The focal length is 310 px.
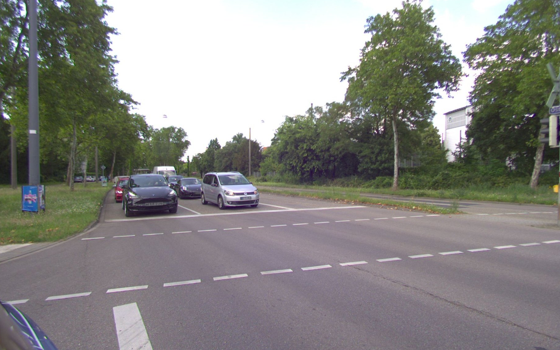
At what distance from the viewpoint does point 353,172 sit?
35.3 metres

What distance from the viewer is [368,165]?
99.4 feet

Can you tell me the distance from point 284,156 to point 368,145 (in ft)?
41.7

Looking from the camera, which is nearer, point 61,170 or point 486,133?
point 486,133

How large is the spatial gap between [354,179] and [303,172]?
6558 millimetres

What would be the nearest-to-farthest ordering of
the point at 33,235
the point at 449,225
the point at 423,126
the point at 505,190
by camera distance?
1. the point at 33,235
2. the point at 449,225
3. the point at 505,190
4. the point at 423,126

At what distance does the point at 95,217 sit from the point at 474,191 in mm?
22442

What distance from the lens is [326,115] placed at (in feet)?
104

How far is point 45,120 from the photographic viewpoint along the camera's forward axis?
19.7m

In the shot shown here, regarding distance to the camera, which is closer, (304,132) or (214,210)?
(214,210)

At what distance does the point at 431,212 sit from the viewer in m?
11.3

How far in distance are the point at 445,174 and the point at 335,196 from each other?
14.8m

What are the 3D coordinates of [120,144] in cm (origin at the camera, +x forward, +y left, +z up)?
(4838, 2550, 474)

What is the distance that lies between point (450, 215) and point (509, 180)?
18.3 meters

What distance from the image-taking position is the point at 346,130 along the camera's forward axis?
32.9 metres

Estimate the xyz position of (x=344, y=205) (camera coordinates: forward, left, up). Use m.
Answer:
(14.22, -2.96, -1.37)

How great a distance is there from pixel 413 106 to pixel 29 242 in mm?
25481

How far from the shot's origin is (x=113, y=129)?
128 feet

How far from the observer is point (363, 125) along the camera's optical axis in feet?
97.9

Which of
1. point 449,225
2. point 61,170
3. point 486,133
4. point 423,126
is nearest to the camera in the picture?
point 449,225

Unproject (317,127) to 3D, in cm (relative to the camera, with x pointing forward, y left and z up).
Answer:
(3556, -433, 528)

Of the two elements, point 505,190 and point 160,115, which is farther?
point 160,115

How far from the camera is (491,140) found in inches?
1073
